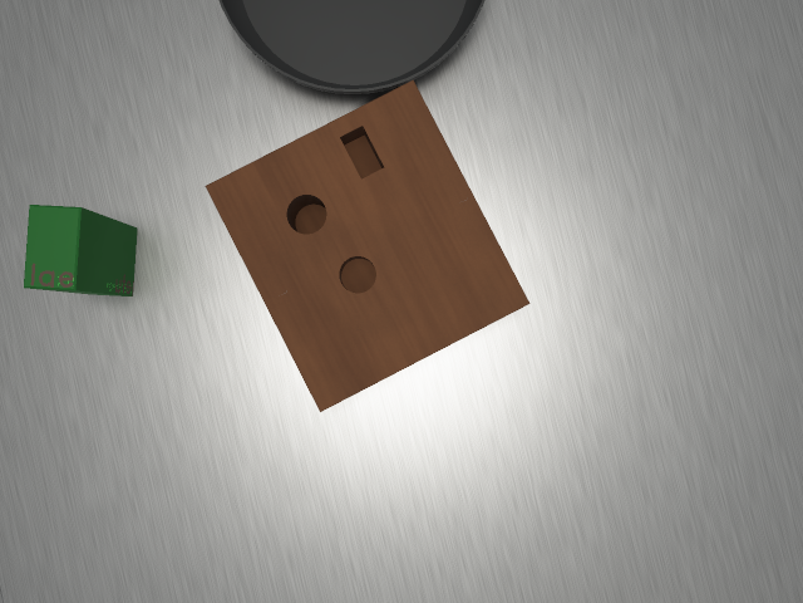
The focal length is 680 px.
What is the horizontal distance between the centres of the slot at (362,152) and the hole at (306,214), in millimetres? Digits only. 41
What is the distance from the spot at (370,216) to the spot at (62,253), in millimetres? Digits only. 139
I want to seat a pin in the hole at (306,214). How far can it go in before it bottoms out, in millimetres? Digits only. 27
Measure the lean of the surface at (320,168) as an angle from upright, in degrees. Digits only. 90
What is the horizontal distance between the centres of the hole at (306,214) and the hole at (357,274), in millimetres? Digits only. 38
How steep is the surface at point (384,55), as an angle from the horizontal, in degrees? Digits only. 0
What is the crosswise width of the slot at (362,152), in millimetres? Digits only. 13
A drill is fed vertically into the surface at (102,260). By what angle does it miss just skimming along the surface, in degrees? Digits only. 0
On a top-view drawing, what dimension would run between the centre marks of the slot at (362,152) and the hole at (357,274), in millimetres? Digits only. 60
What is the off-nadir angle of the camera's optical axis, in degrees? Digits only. 2
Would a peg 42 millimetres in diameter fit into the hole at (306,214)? No
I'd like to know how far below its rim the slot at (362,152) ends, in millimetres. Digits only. 16
